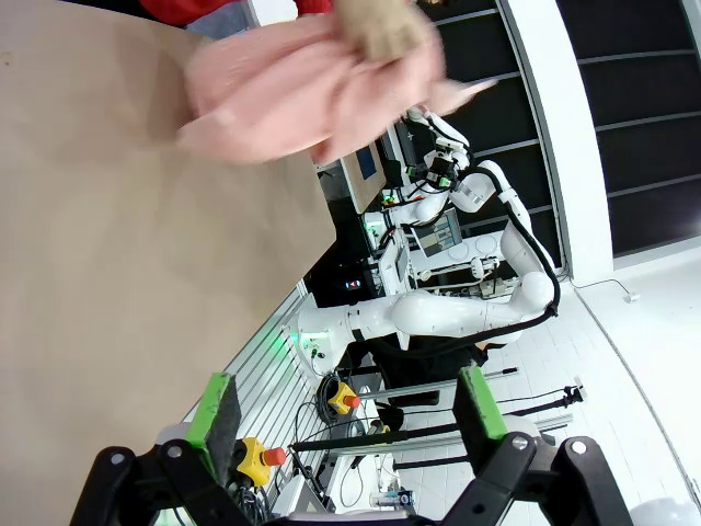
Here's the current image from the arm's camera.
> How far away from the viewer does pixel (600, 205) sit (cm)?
Approximately 413.8cm.
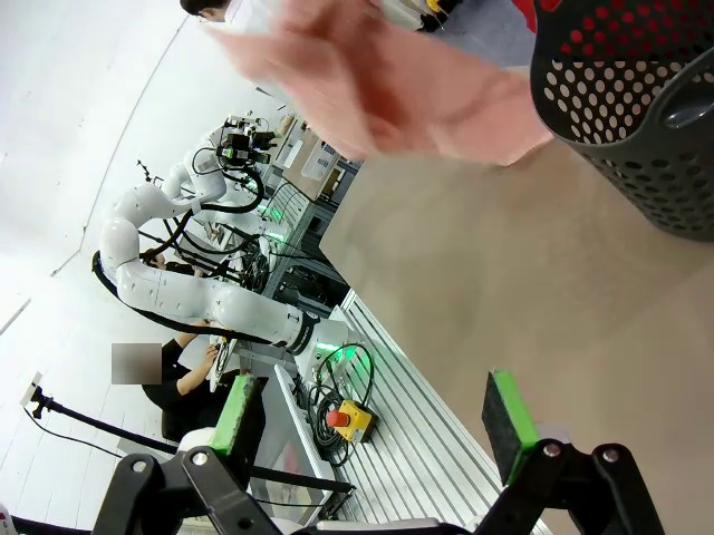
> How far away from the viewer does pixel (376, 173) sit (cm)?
Approximately 107.8cm.
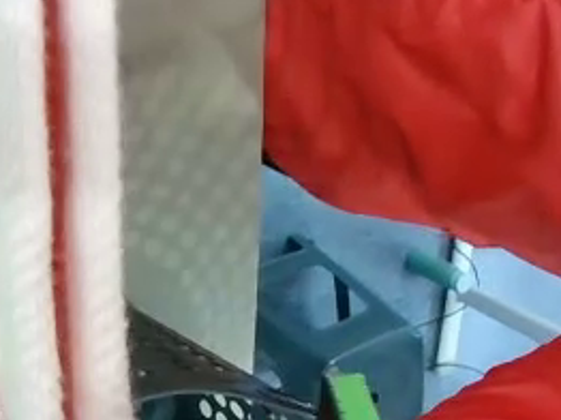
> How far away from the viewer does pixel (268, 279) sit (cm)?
Approximately 168.9cm.
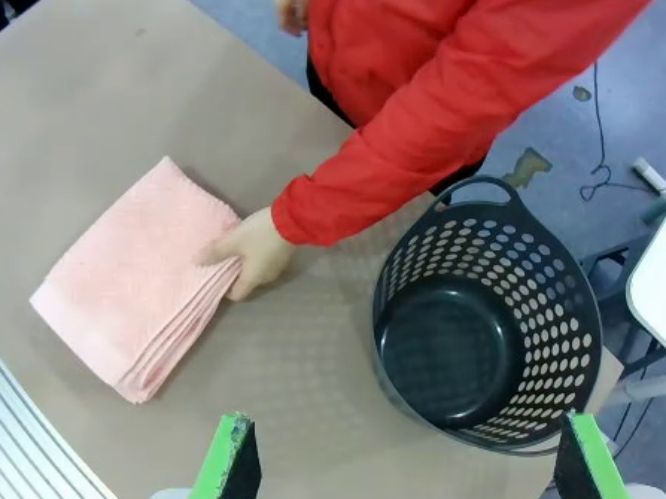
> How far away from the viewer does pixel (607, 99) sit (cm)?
Approximately 202.2cm.
